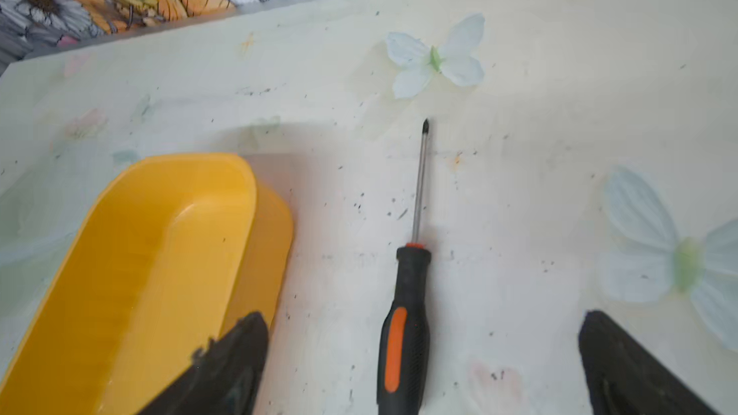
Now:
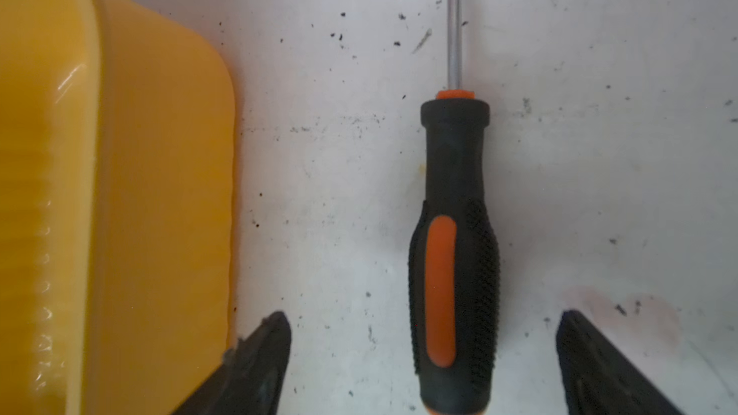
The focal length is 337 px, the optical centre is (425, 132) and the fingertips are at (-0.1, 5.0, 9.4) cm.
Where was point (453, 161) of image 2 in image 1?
[410, 279]
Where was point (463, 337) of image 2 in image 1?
[404, 375]
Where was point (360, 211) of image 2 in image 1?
[356, 310]
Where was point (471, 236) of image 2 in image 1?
[415, 319]
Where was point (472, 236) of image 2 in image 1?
[415, 319]
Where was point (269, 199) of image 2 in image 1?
[300, 300]
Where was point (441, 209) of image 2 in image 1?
[400, 304]
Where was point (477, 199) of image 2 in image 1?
[421, 301]
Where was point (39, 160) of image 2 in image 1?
[150, 261]
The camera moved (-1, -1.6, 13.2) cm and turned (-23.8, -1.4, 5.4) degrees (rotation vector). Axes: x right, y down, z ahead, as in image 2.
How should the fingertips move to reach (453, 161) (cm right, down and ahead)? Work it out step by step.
In image 1: (410, 279)
Lens distortion: small, but non-square pixels can throw off triangulation
Estimated depth ≈ 11.4 cm
Right of the camera = (x − centre x) × depth / focal length = (453 − 425) × 11.4 / 337 = 0.9 cm
Down from the camera = (y − centre y) × depth / focal length = (161 − 132) × 11.4 / 337 = 1.0 cm
Offset = (right, down, depth) − fingertips = (0.9, 1.0, 11.4) − (-0.1, 5.0, 9.4) = (1.0, -4.0, 2.0) cm
Between the fingers? no
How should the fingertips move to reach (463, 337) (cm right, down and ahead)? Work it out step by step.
In image 1: (404, 375)
Lens distortion: small, but non-square pixels can throw off triangulation
Estimated depth ≈ 10.4 cm
Right of the camera ≈ 1.2 cm
Down from the camera ≈ 5.9 cm
Offset = (right, down, depth) − fingertips = (1.2, 5.9, 10.4) − (-0.1, 5.0, 9.4) = (1.3, 0.9, 1.0) cm
Between the fingers? maybe
